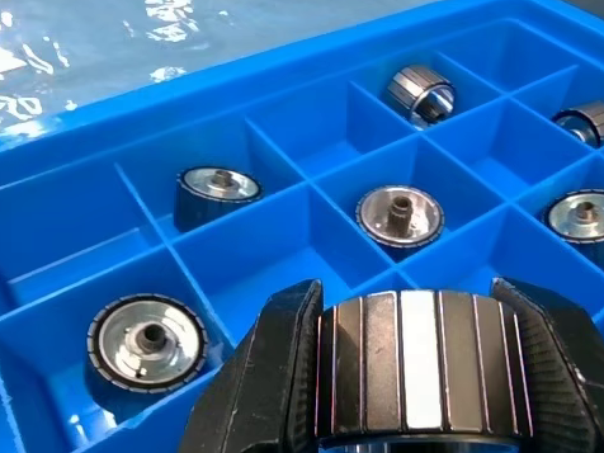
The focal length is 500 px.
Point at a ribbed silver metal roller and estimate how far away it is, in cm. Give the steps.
Pixel: (423, 378)
Endpoints: (319, 388), (525, 388)
Span in pixels = 525 − 319 = 206 px
Physical span ≈ 3.2 cm
Distance = focal length × physical span / span in pixels = 500 × 3.2 / 206 = 7.8 cm
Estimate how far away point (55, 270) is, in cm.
18.6
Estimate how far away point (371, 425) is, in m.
0.07
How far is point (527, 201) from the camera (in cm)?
18.9
